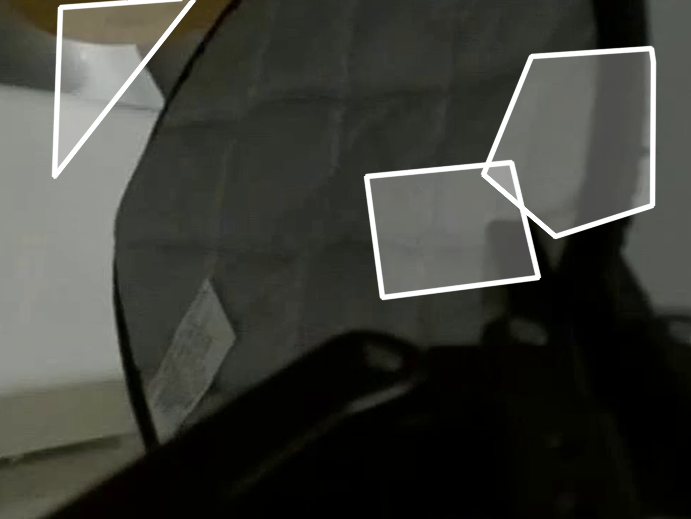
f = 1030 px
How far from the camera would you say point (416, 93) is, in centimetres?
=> Approximately 19.5 centimeters.
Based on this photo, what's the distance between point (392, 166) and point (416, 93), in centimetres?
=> Approximately 1.5 centimeters.
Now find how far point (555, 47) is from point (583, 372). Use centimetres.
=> Approximately 7.1 centimeters.
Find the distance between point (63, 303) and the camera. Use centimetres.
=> Approximately 47.9 centimeters.
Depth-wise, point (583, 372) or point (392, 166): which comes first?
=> Point (583, 372).
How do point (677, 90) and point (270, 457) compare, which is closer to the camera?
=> Point (270, 457).
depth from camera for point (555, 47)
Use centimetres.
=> Approximately 17.3 centimeters.
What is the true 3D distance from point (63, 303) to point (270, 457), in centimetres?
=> Approximately 39.5 centimeters.
